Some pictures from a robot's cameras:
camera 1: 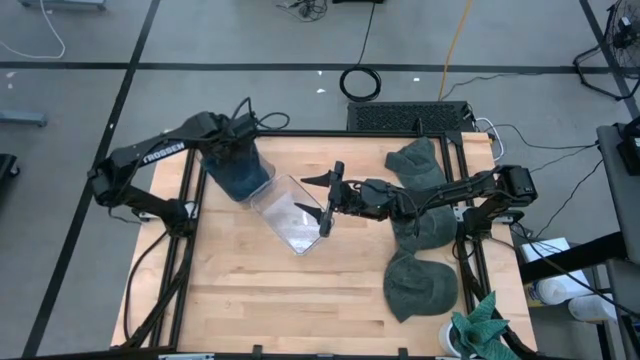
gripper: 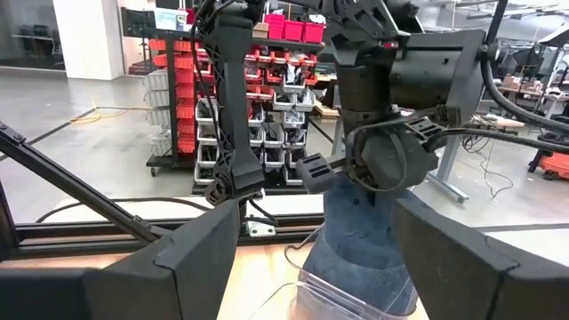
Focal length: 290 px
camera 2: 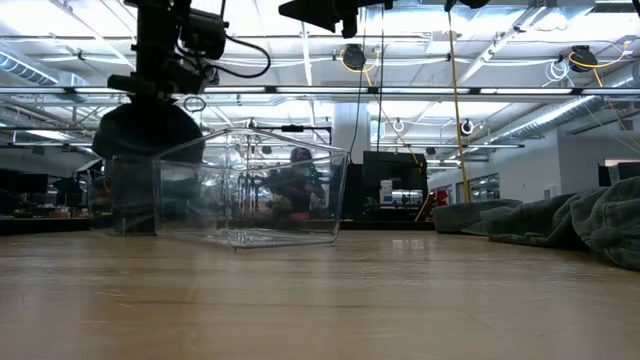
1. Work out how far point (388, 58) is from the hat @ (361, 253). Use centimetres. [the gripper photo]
~23.8 centimeters
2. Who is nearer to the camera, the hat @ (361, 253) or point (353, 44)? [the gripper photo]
Point (353, 44) is closer to the camera.
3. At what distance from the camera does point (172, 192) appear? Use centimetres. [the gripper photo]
Looks like 238.2 centimeters.
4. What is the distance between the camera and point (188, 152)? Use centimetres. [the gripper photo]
Roughly 264.0 centimeters.
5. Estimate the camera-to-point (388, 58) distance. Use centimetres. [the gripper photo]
Close to 27.1 centimeters.
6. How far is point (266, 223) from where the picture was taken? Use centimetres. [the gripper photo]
About 56.8 centimeters from the camera.
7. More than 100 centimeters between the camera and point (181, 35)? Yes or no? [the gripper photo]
Yes.
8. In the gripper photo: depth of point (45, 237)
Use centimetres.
Looks like 49.5 centimeters.
